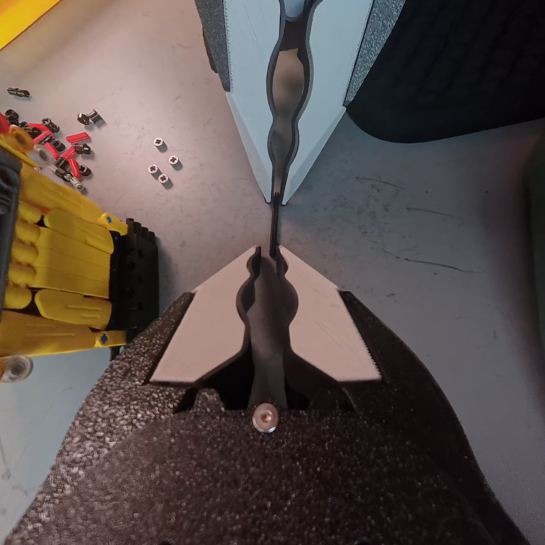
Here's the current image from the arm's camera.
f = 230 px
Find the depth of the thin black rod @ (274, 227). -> 157 mm.
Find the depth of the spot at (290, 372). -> 77 mm.
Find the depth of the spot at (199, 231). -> 163 mm.
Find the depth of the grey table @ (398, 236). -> 156 mm.
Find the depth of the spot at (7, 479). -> 133 mm.
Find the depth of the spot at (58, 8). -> 216 mm.
